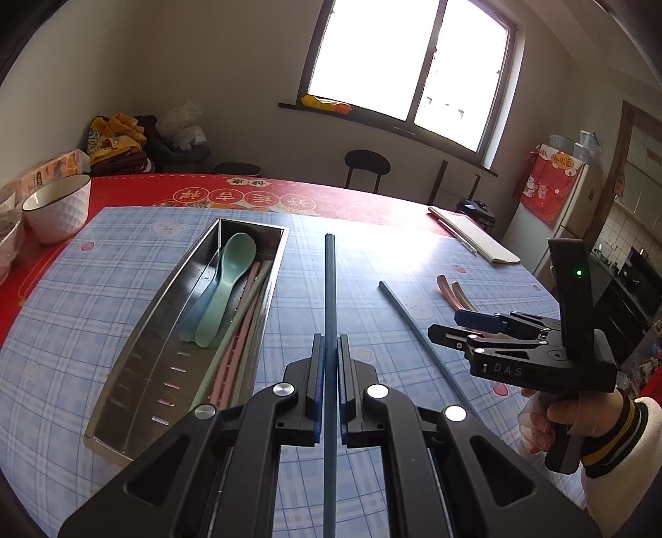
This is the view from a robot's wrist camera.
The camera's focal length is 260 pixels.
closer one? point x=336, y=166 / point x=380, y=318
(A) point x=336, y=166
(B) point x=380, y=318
B
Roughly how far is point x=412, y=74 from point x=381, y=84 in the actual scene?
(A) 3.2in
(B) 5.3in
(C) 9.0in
C
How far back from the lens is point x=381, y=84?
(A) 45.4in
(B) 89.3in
A
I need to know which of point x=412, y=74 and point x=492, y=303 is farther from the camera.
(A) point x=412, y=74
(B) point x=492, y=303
A
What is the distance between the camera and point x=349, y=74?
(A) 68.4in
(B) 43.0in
B
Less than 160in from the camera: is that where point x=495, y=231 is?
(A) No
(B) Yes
B
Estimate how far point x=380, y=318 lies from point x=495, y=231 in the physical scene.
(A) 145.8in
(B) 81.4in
B
